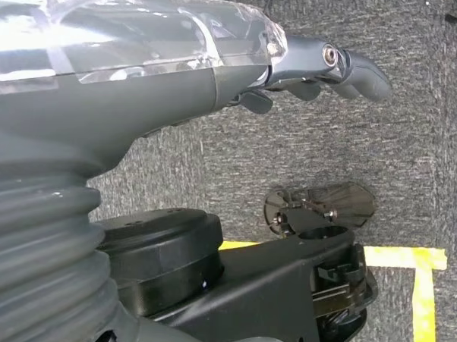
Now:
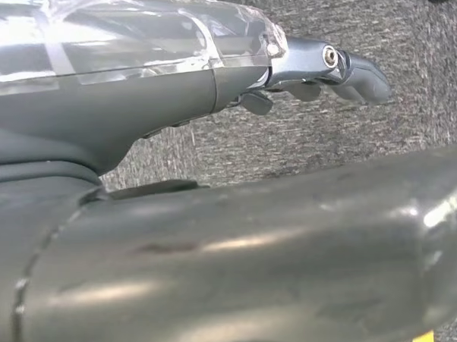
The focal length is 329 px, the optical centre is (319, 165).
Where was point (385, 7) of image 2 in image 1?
[400, 25]
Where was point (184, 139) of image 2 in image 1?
[193, 148]
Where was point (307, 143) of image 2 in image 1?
[316, 158]
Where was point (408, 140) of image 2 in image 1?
[418, 160]
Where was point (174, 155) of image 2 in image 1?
[182, 162]
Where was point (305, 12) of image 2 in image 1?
[319, 26]
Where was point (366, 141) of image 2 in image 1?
[375, 159]
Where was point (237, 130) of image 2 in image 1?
[246, 141]
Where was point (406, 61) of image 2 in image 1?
[420, 80]
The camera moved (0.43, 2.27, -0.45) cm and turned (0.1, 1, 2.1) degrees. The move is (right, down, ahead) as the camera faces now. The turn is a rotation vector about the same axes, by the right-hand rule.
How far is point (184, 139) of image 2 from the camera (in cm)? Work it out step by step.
Same point in image 1: (193, 148)
Lens distortion: small
Without the rotation = (193, 148) rotated by (-0.1, -1, -2.1) degrees = (186, 153)
Disparity in y = 153 - 139 = 14 px
Pixels from centre = 153 - 165 = -12 px
Depth = (focal length × move down - pixels from centre × move ahead) / disparity = (329 × 2.27 - (-12) × (-0.45)) / 14 = (746.83 - 5.4) / 14 = 741.43 / 14 = 53.0 cm
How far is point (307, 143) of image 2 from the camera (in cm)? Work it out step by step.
Same point in image 1: (316, 158)
Lens distortion: small
Without the rotation = (316, 158) rotated by (-0.1, -1, -2.1) degrees = (310, 159)
Disparity in y = 159 - 143 = 16 px
Pixels from centre = 159 - 165 = -6 px
Depth = (focal length × move down - pixels from centre × move ahead) / disparity = (329 × 2.27 - (-6) × (-0.45)) / 16 = (746.83 - 2.7) / 16 = 744.13 / 16 = 46.5 cm
